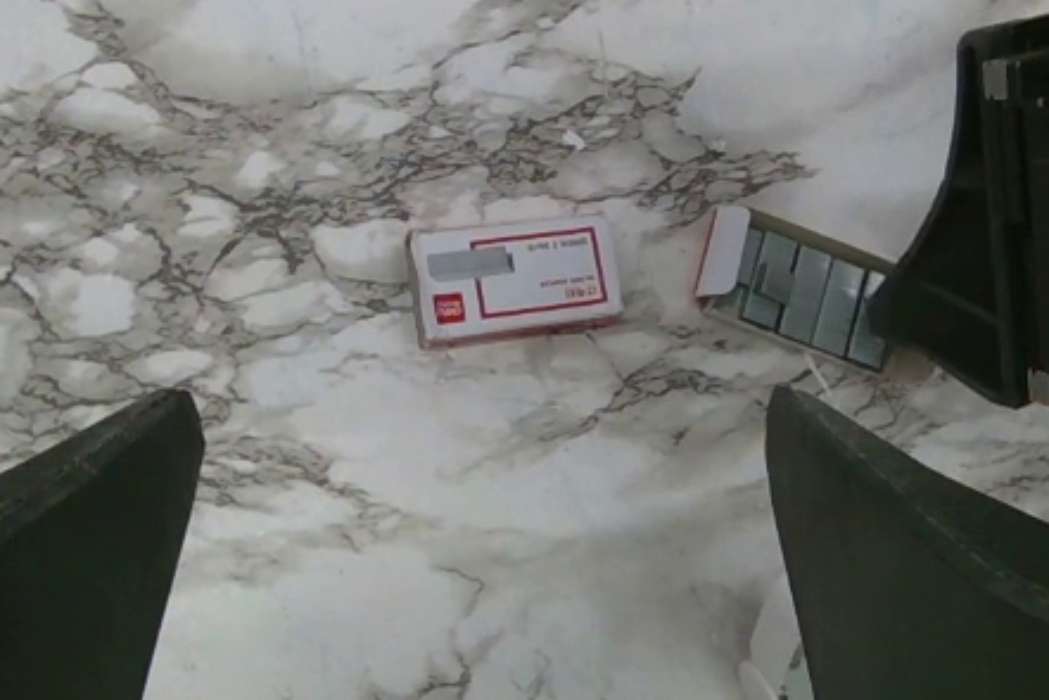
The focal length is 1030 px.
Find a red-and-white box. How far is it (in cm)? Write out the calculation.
Position in the image: (516, 278)
Edge pixels: (413, 291), (615, 265)
Apparent size = √((615 − 413)² + (291 − 265)²) = 204 px
Physical size ≈ 6.8 cm
Depth = focal length × physical size ÷ apparent size = 1030 × 6.8 ÷ 204 = 34.3 cm
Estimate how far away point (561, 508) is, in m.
0.34
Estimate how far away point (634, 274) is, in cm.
36.6
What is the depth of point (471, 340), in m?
0.34
